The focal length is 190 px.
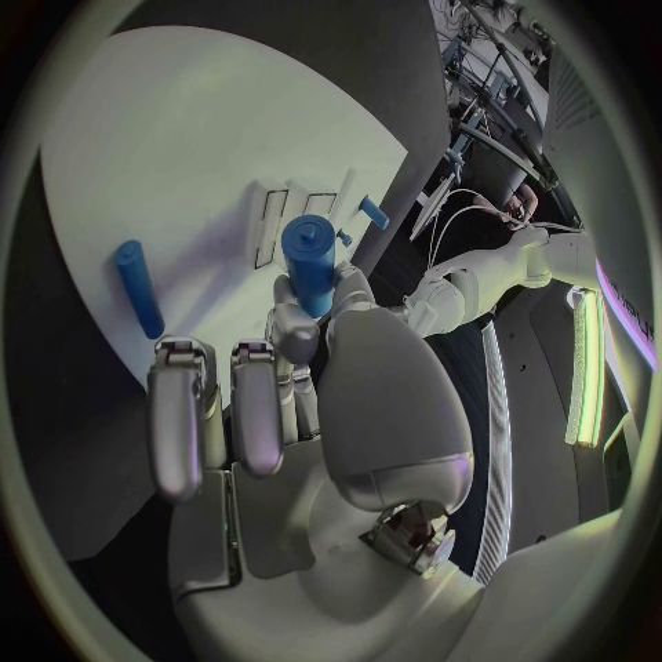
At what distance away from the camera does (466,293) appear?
1.003ft

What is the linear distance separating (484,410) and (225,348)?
262.9 cm

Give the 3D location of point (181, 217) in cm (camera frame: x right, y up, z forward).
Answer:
(-7.8, 4.9, 7.4)

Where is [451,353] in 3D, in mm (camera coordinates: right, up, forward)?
(1322, -200, 1675)

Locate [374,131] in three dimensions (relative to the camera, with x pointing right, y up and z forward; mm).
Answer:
(52, 169, 150)

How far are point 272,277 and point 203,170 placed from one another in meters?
0.123

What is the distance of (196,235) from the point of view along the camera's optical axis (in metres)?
0.089

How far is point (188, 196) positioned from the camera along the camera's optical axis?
0.233 feet

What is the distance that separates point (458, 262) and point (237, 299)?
1.302ft

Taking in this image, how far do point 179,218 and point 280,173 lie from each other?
72mm

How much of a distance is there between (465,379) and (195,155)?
2.287 m

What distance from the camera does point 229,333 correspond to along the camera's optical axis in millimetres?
183

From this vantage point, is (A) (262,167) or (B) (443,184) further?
(B) (443,184)

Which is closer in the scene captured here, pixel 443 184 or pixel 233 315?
pixel 233 315

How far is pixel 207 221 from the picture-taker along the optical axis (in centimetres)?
9.0

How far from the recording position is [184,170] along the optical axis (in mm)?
61

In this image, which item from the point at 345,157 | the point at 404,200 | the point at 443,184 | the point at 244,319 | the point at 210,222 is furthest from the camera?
the point at 443,184

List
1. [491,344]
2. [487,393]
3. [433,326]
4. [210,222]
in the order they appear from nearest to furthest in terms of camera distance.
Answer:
[210,222] → [433,326] → [487,393] → [491,344]

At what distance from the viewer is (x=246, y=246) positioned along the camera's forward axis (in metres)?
0.131

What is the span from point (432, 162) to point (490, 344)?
10.034 ft

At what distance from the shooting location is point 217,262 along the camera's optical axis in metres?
0.116

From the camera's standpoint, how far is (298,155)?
11.1cm

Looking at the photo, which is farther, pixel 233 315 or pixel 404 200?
pixel 404 200
